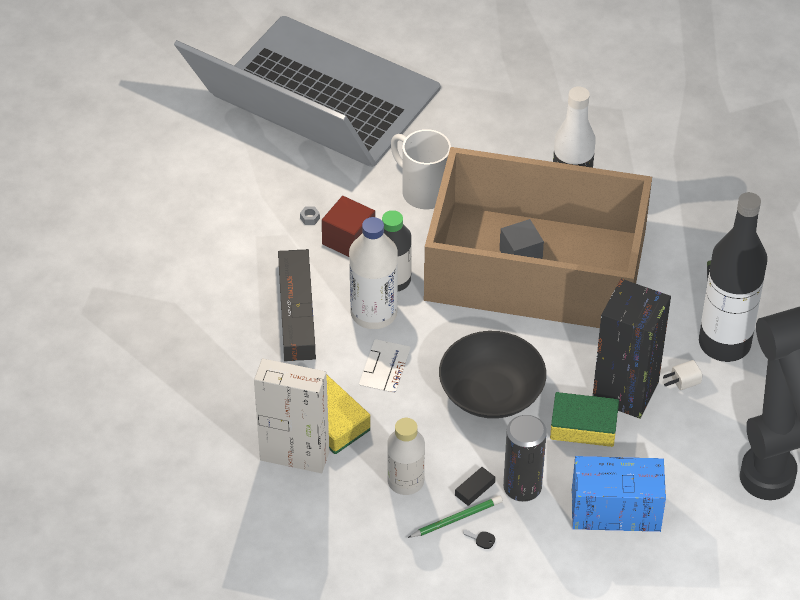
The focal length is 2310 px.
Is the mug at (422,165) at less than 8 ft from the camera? no
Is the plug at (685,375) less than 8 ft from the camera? no
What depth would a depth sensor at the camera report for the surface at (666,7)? 12.4 ft
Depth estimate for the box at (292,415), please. 10.1 ft
